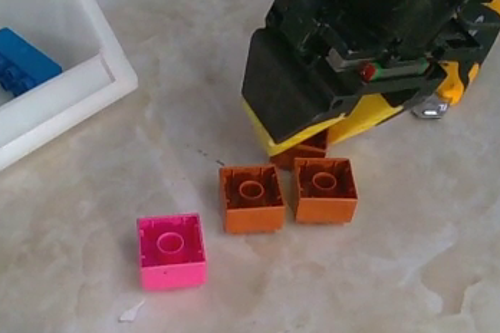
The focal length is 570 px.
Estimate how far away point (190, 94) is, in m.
0.390
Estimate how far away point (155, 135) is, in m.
0.361
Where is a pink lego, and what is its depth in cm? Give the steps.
Location: (171, 251)
Edges: (168, 215), (175, 287)
Size in the image = √((175 − 168)² + (287 − 215)²) = 72 px
True size ≈ 3.6 cm
Distance from the camera = focal length × true size ÷ size in the image = 570 × 3.6 ÷ 72 = 28.5 cm
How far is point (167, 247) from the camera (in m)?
0.279
